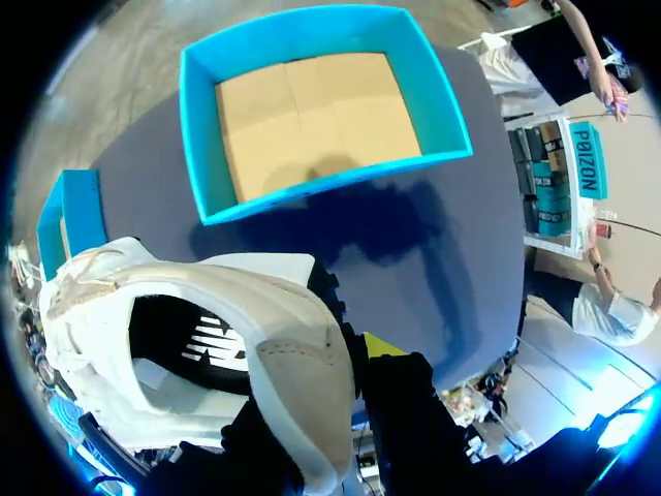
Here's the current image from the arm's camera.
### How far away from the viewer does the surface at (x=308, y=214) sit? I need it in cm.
37.1cm

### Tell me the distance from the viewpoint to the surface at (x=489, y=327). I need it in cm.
51.1cm

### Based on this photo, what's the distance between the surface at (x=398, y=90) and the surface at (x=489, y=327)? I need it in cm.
65.2cm

